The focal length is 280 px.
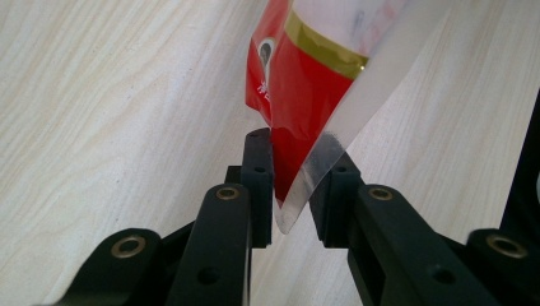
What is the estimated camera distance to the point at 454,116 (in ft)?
0.624

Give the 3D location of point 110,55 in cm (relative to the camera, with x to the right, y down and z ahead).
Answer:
(-10.6, -6.5, 18.1)

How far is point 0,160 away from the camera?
6.43 inches

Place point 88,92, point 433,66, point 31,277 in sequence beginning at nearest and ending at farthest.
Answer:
point 31,277 → point 88,92 → point 433,66

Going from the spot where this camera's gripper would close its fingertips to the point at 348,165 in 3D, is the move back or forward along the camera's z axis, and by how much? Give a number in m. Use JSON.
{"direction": "back", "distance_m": 0.027}

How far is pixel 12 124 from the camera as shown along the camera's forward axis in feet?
0.551

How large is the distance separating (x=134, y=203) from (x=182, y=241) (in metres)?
0.111

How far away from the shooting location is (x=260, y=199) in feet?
0.276

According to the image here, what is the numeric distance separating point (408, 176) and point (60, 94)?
0.229 meters

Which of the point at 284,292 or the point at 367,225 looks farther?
the point at 284,292

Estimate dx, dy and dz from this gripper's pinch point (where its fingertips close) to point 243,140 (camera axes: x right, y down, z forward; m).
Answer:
(-0.026, -0.010, 0.064)

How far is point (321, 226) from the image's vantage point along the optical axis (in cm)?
8.8

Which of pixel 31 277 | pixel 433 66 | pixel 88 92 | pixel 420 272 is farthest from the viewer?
pixel 433 66

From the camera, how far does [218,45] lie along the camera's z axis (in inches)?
7.41

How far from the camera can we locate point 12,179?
0.530 ft

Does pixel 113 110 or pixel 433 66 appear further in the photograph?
pixel 433 66

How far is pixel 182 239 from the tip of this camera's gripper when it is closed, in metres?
0.056

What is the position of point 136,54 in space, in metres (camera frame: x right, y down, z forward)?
(-0.089, -0.066, 0.183)

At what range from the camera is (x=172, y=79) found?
0.181 meters

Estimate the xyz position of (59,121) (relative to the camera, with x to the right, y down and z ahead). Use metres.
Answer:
(-0.131, -0.020, 0.170)

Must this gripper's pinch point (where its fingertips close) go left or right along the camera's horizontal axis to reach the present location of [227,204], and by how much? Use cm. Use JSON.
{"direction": "left", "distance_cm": 2.1}

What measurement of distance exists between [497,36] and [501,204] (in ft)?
0.412

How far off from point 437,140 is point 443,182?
2.8cm

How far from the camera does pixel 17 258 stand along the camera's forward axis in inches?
6.04

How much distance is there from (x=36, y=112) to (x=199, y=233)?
0.175m

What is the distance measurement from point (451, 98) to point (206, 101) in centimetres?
16.9

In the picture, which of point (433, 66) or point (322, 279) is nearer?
point (322, 279)
